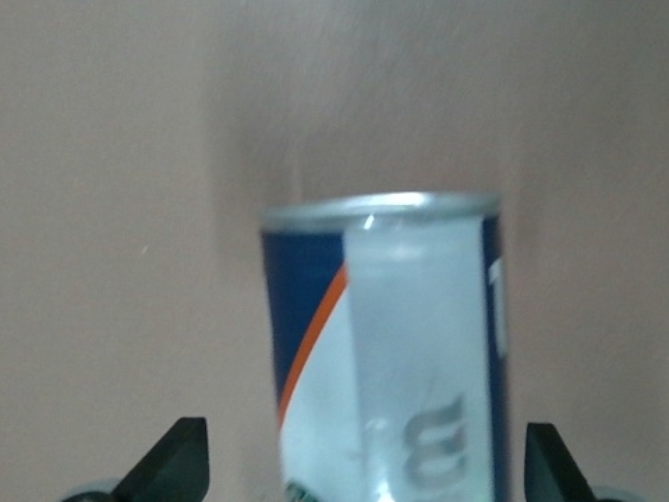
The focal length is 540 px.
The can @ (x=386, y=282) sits 62 millimetres from the gripper's fingertips.
